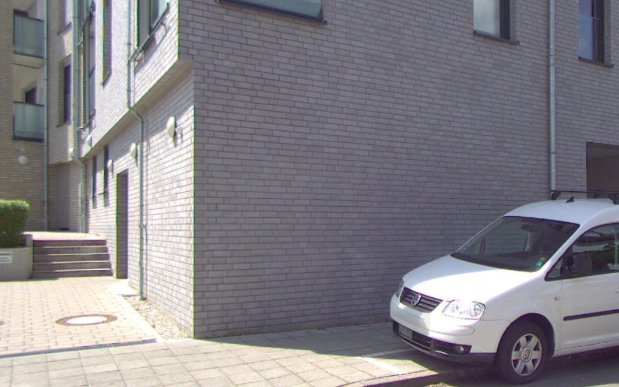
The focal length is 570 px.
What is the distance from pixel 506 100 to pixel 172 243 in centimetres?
591

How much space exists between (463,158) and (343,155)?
2274 millimetres

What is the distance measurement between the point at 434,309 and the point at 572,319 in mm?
1522

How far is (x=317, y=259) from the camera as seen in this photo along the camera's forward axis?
801 cm

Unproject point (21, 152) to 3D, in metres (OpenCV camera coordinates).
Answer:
(-9.27, -1.25, 20.28)

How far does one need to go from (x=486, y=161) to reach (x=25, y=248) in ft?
31.8

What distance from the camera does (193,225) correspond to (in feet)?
23.9

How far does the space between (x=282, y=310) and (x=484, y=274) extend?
309 centimetres

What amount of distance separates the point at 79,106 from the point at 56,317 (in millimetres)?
10956

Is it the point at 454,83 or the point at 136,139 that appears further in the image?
the point at 136,139

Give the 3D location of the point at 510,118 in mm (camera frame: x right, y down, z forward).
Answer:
(3504, -1279, 9709)

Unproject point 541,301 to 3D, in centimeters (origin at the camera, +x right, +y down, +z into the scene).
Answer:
(233, 104, 548)

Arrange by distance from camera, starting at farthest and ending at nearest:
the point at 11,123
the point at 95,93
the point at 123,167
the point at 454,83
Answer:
the point at 11,123 → the point at 95,93 → the point at 123,167 → the point at 454,83

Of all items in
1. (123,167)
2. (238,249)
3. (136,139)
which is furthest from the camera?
(123,167)

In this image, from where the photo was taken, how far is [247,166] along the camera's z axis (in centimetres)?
763

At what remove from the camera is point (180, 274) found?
763 cm

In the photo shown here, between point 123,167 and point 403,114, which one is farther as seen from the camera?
point 123,167

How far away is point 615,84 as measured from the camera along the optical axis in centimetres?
1111

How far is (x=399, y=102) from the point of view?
8.64 metres

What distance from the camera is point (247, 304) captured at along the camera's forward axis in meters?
7.53

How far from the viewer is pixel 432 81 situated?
903 centimetres

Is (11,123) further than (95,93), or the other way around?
(11,123)

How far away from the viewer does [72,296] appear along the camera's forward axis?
9.49 m
